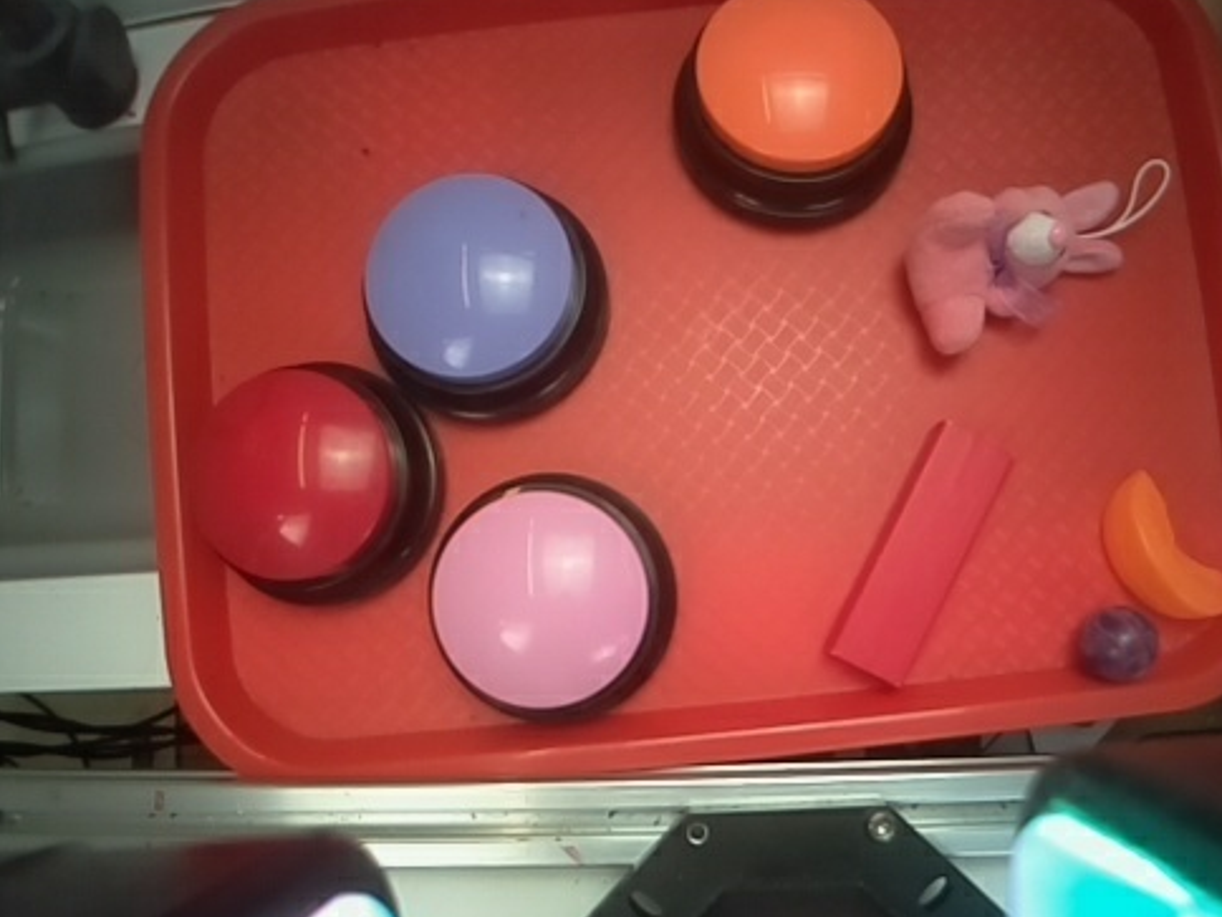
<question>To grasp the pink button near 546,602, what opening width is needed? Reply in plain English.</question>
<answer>To fit around the pink button near 546,602, the fingers should spread 7.8 centimeters.</answer>
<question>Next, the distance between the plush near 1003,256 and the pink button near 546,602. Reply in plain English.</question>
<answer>A straight line from the plush near 1003,256 to the pink button near 546,602 would be 19.3 centimeters long.</answer>
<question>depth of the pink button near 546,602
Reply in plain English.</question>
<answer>The camera's distance to the pink button near 546,602 comes out to 26.7 centimeters.</answer>
